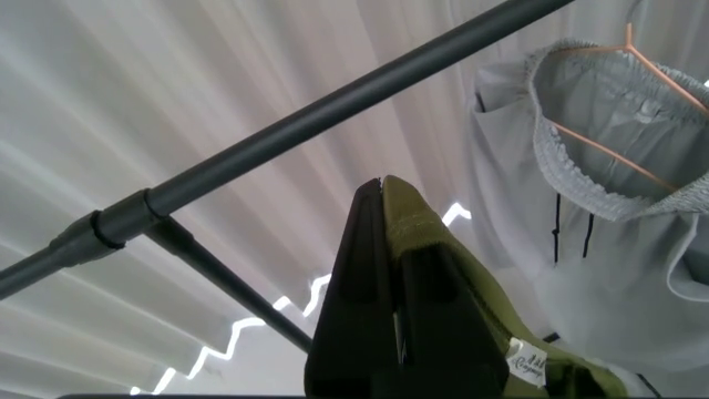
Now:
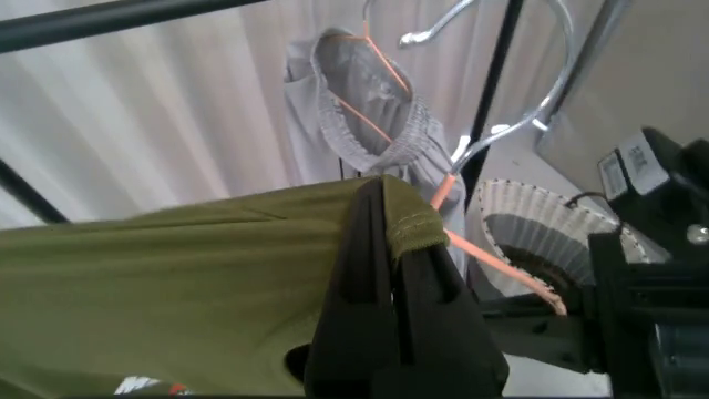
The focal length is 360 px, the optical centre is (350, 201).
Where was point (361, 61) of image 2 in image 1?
[606, 77]
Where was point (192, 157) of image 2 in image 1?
[338, 204]
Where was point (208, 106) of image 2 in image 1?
[351, 152]
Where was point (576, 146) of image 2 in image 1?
out of view
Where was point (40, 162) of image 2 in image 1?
[215, 233]
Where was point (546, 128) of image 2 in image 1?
out of view
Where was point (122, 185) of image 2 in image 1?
[280, 241]
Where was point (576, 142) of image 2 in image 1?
out of view
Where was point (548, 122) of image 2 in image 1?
out of view
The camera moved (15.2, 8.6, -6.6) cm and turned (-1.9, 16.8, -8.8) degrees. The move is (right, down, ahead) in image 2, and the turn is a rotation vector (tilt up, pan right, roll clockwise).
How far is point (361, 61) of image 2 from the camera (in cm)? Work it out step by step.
Same point in image 1: (606, 77)
Lens distortion: small
Without the rotation = (606, 77) rotated by (1.9, -16.8, 8.8) degrees = (487, 111)
Disparity in x = 487 - 361 = 126 px
Pixels from centre = 487 - 350 = 137 px
Depth = (focal length * move right - pixels from centre * move ahead) / disparity = (360 * 15.2 - 137 * (-6.6)) / 126 = (5472 - (-904.2)) / 126 = 6376.2 / 126 = 50.6 cm
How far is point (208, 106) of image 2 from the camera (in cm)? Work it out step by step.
Same point in image 1: (351, 152)
Lens distortion: small
Without the rotation = (351, 152) rotated by (1.9, -16.8, 8.8) degrees = (252, 130)
Disparity in x = 252 - 208 = 44 px
Pixels from centre = 252 - 350 = -98 px
Depth = (focal length * move right - pixels from centre * move ahead) / disparity = (360 * 15.2 - (-98) * (-6.6)) / 44 = (5472 - 646.8) / 44 = 4825.2 / 44 = 109.7 cm
